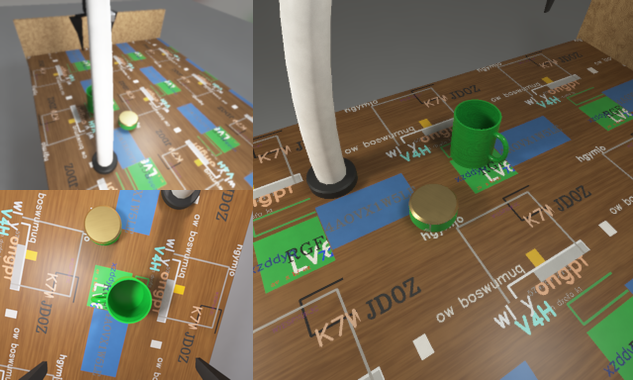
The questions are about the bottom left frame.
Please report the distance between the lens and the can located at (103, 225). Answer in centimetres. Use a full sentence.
From the lens, the can located at (103, 225) is about 36.5cm away.

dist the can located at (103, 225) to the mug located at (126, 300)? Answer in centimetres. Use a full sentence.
Measured point to point, the can located at (103, 225) and the mug located at (126, 300) are 18.5cm apart.

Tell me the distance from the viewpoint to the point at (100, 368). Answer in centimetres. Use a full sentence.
Relative to the camera, the point at (100, 368) sits at a depth of 43.1cm.

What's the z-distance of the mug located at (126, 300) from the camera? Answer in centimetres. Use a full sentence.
The camera is separated from the mug located at (126, 300) by 41.3cm.

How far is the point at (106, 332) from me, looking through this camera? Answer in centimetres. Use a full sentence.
In this image, the depth of the point at (106, 332) is roughly 42.2cm.

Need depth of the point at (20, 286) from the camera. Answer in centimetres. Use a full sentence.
From where the picture was taken, the point at (20, 286) is about 40.5cm away.

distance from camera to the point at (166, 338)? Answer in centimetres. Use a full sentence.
The camera sees the point at (166, 338) at a depth of 42.9cm.

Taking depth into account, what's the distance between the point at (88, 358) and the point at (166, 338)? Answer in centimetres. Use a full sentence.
The Euclidean distance from the point at (88, 358) to the point at (166, 338) measures 20.9cm.

